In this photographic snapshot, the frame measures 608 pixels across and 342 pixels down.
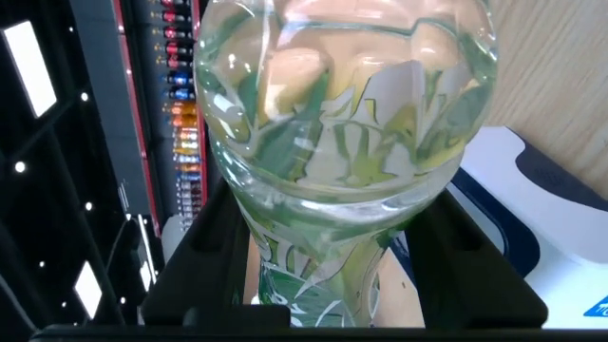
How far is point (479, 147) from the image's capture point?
0.17 m

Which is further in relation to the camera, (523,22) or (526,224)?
(523,22)

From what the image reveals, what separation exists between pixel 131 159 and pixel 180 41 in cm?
82.2

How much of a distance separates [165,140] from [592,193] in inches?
78.29

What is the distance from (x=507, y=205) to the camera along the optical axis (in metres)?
0.14

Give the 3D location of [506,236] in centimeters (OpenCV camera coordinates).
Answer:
(9.2, 3.1, 13.6)

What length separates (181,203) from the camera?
6.899 ft

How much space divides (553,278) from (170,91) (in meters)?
1.84

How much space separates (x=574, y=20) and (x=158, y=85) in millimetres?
1801

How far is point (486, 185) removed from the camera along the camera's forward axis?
0.481ft

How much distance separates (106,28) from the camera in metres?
1.50

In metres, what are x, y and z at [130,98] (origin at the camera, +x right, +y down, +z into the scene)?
(-0.902, -0.368, 1.648)

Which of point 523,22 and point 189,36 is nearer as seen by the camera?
point 523,22

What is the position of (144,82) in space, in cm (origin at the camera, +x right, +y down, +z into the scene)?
(-83.2, -45.7, 166.2)

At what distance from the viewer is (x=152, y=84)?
5.477 feet

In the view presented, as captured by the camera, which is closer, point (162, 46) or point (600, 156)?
point (600, 156)

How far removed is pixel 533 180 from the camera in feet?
0.49

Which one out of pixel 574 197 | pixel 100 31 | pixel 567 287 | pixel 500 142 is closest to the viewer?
pixel 567 287

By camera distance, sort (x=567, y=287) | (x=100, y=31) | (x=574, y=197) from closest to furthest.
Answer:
(x=567, y=287) → (x=574, y=197) → (x=100, y=31)

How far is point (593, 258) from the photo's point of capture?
11.0 cm

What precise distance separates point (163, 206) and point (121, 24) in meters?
1.21

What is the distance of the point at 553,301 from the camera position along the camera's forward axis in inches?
4.89
